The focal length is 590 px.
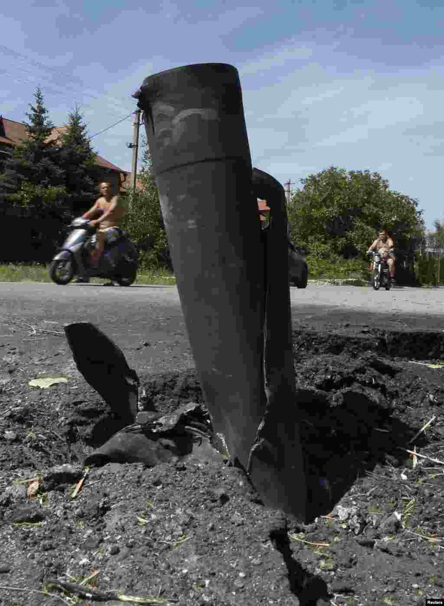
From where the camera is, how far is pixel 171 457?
196 centimetres

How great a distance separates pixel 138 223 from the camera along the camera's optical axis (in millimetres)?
5012

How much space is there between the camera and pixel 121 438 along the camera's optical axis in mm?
2006

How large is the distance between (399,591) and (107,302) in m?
5.01

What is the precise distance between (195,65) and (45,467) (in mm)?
1485

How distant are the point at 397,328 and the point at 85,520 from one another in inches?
131

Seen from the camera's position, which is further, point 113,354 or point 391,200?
point 391,200

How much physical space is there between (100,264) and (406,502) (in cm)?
175

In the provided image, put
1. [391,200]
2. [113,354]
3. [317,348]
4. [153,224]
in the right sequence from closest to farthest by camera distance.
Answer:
[113,354] → [317,348] → [153,224] → [391,200]

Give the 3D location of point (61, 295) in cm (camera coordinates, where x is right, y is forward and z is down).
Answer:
(-193, 704, -9)

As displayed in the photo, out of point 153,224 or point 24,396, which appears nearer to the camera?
point 24,396

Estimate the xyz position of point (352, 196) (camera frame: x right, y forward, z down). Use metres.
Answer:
(6.04, 27.17, -4.96)

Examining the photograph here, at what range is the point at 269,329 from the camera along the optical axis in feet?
5.89

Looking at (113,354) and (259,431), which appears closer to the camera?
(259,431)

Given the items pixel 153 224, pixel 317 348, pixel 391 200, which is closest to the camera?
pixel 317 348

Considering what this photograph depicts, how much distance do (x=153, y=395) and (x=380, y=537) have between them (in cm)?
123

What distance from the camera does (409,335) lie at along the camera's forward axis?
4242 mm

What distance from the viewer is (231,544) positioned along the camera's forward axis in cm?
152

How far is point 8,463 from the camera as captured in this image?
2.10 metres

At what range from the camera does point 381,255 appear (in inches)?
633

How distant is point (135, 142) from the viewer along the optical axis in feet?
10.3

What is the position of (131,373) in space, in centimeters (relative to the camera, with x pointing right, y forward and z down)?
(-37, 237, 29)

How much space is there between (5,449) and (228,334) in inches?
40.9
